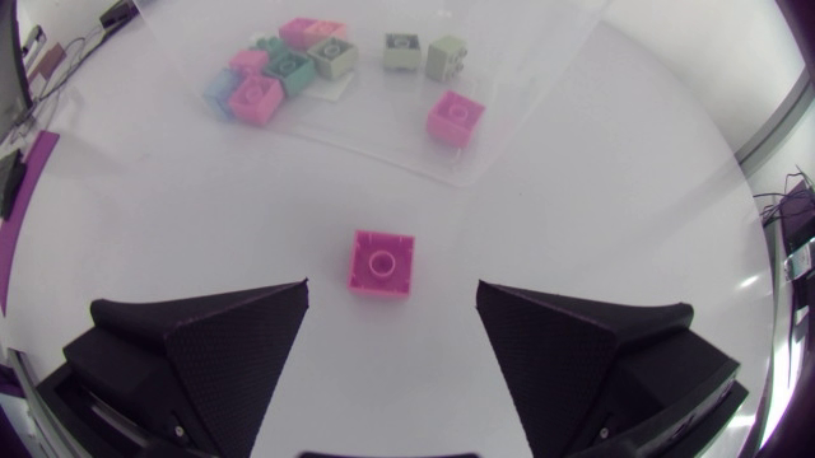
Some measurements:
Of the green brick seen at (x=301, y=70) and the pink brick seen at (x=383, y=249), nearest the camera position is the pink brick.
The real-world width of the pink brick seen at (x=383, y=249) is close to 3.0 centimeters.
